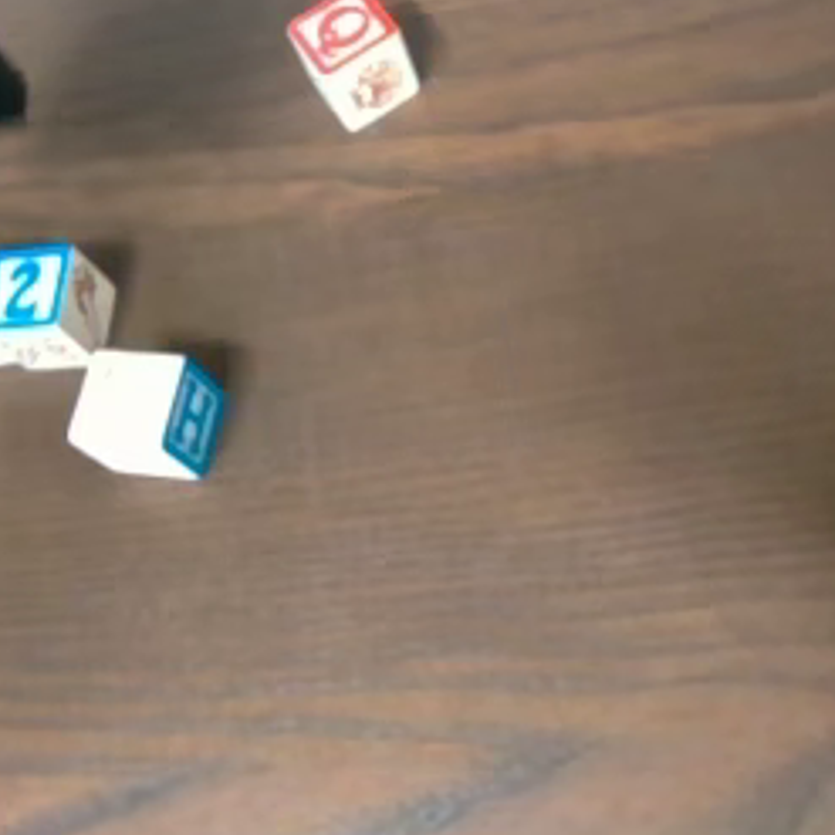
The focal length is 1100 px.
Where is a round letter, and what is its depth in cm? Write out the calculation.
Pixel: (353, 55)
Edge pixels: (324, 2), (390, 112)
Size in pixels = sqrt((390 - 324)^2 + (112 - 2)^2) = 128 px
Physical size ≈ 4.1 cm
Distance = focal length * physical size / size in pixels = 1100 * 4.1 / 128 = 35.2 cm
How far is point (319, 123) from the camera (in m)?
0.39
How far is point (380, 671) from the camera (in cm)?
30.7
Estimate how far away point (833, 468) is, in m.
0.30
